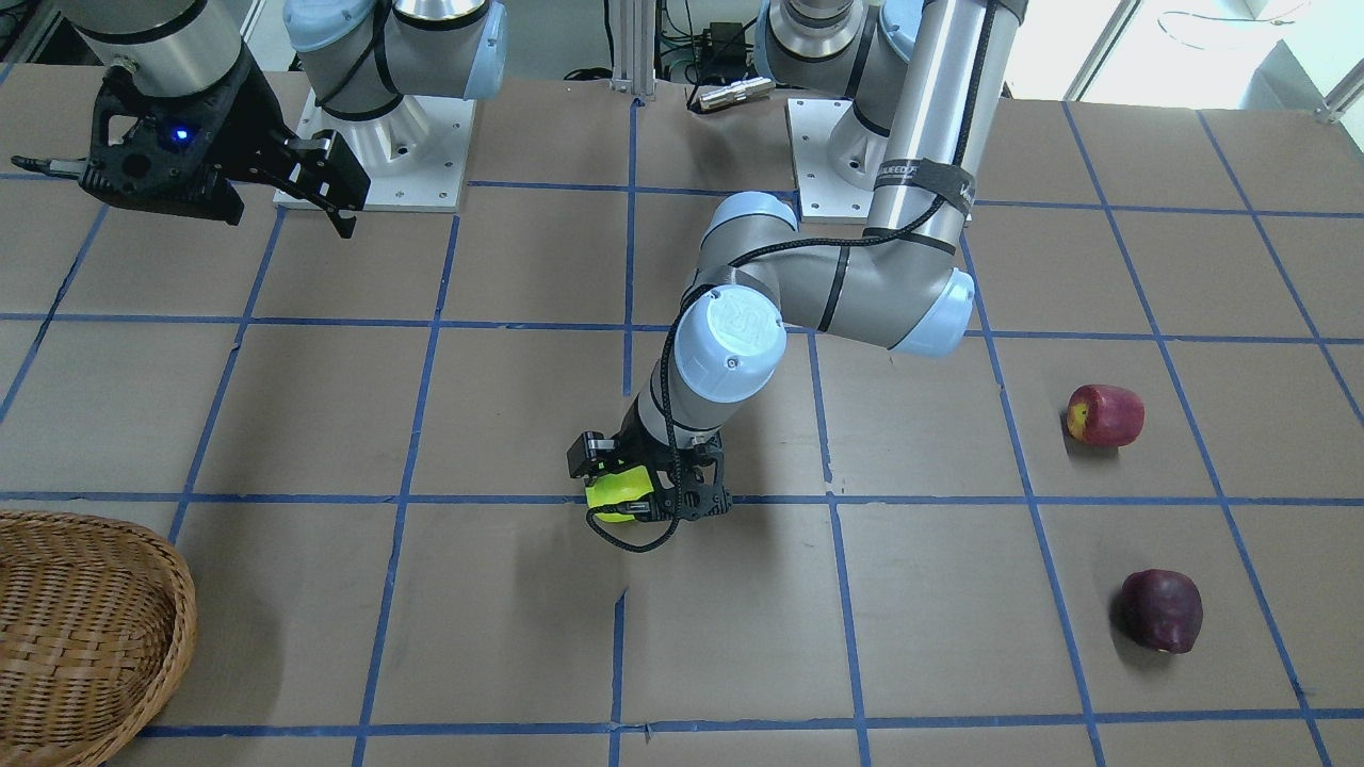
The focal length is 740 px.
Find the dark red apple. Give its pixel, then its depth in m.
(1164, 608), 0.750 m
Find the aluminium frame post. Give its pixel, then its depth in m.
(632, 21), 1.090 m
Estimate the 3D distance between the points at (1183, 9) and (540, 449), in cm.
310.9
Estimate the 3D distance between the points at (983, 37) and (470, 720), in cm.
75.4
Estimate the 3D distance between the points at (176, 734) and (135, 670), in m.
0.075
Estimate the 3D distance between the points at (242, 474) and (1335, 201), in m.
1.592
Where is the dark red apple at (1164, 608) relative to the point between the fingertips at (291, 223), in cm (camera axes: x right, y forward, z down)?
80.8, 14.0, 35.8
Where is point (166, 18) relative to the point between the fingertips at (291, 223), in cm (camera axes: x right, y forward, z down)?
4.4, -20.9, -6.4
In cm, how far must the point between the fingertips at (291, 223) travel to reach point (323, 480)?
34.8
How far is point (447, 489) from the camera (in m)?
0.851
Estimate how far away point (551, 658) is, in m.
0.765
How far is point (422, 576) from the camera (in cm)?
79.9
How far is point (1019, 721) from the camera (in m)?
0.754
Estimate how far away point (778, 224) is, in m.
0.609
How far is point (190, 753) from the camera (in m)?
0.703
